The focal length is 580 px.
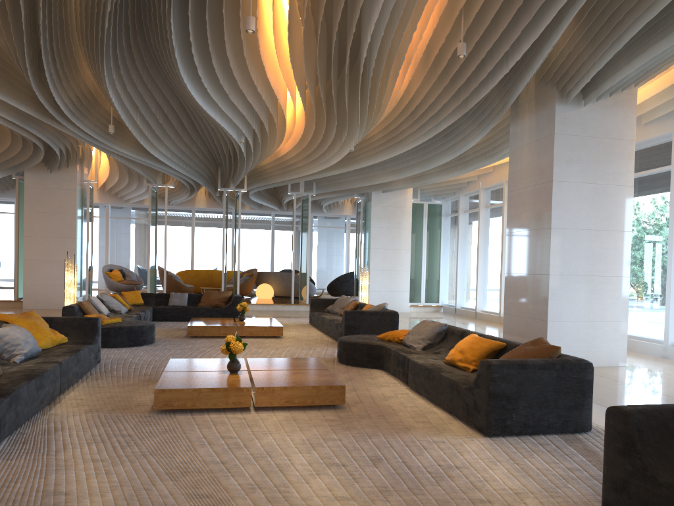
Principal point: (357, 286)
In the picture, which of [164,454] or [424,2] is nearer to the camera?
[164,454]

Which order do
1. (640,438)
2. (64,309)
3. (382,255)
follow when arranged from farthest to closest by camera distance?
(382,255) → (64,309) → (640,438)

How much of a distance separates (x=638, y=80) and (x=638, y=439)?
20.1ft

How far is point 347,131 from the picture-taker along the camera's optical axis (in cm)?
1135

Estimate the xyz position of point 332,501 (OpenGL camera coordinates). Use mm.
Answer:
(-134, -1140, -3099)

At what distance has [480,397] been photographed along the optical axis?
14.6 ft

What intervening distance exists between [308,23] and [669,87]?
5.27m

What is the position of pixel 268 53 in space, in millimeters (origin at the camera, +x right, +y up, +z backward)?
(-1247, 3295, -8239)

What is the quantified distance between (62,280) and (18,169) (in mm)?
2989

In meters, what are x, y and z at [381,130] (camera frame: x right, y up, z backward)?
(0.47, 3.02, -11.32)

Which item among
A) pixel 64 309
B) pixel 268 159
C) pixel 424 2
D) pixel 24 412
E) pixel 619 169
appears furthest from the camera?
pixel 268 159

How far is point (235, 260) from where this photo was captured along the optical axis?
56.4ft

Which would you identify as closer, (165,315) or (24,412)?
(24,412)

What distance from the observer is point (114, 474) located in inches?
135

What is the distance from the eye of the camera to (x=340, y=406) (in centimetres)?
524

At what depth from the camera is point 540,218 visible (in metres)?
8.05

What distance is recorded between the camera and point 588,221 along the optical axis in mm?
7924

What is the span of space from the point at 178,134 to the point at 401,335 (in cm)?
752

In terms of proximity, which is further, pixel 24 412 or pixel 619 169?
pixel 619 169

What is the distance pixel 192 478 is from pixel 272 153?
1132cm

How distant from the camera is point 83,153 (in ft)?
50.2

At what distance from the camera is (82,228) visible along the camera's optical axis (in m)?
16.0

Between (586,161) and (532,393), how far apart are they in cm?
463
